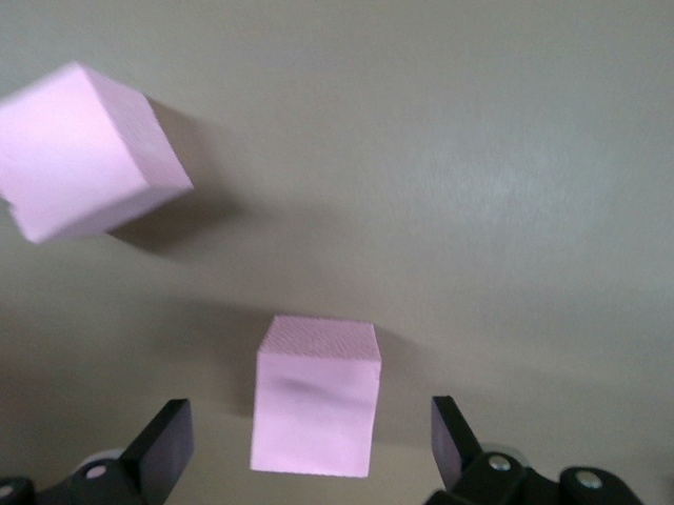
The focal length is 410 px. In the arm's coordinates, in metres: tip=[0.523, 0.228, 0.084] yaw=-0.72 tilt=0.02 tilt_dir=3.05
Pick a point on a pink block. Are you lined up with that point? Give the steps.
Pink block: pixel (319, 365)
Where the gripper would land: (317, 369)
Gap right in the picture ≈ 0.001 m
Gap up in the picture ≈ 0.002 m
Picture right, in the arm's axes = (cos(yaw), sin(yaw)) = (cos(-0.72), sin(-0.72)) = (0.752, -0.659)
Picture up, in the arm's axes = (-sin(yaw), cos(yaw)) = (0.659, 0.752)
Move = gap right * picture right + gap up * picture up = 0.001 * (0.752, -0.659) + 0.002 * (0.659, 0.752) = (0.002, 0.001) m
New position = tip + move = (0.523, 0.228) + (0.002, 0.001) = (0.525, 0.229) m
Distance to move = sqrt(0.002^2 + 0.001^2) = 0.002 m
Lined up (within 0.02 m)? 0.002 < 0.02, so yes
